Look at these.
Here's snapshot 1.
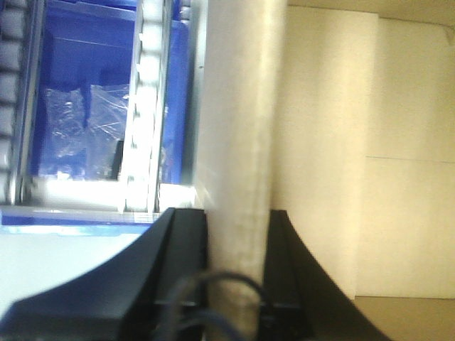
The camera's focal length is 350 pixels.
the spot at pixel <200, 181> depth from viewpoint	13.9 cm.
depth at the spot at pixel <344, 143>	31.9 cm.
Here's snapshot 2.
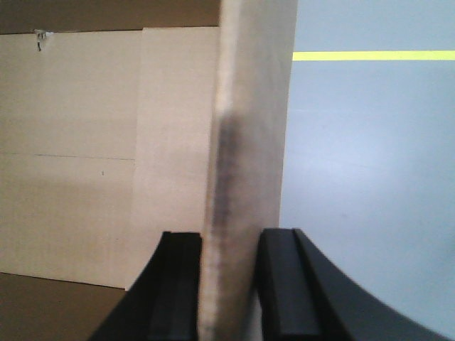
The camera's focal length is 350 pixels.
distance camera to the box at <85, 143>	36.6 cm.
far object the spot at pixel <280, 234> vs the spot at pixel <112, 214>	The spot at pixel <112, 214>.
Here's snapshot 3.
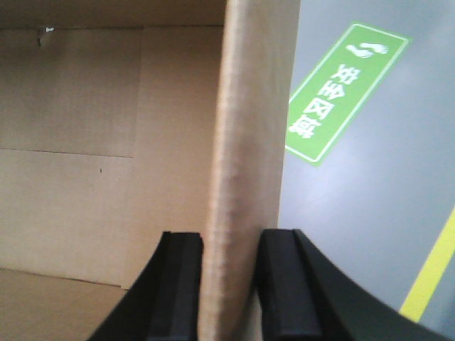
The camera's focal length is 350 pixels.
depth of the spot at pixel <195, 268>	9.5 cm.
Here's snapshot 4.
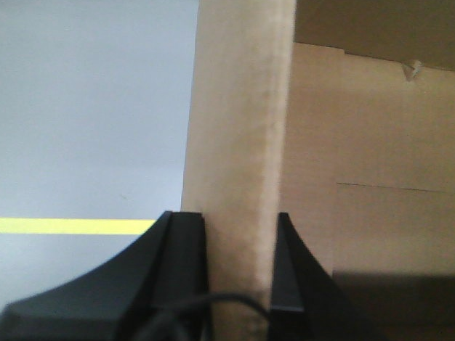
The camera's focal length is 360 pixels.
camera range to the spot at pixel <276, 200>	7.0 cm.
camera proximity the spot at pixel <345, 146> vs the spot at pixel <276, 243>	The spot at pixel <276, 243>.
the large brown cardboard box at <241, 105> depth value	8.4 cm.
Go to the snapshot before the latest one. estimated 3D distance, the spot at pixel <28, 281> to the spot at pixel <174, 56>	25.3 cm.
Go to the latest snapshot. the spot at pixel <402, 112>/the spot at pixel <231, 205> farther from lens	The spot at pixel <402, 112>.
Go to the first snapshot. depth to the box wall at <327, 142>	31.8 cm.
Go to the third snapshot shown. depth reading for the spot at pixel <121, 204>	34.6 cm.
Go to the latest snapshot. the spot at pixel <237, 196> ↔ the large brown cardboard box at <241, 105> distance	2.1 cm.
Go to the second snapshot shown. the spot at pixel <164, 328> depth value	7.4 cm.
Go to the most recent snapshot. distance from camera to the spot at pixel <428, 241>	36.0 cm.
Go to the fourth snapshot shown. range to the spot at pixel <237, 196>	8.0 cm.
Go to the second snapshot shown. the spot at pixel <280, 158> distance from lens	19.2 cm.
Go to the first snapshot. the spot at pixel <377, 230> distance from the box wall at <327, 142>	10.1 cm.
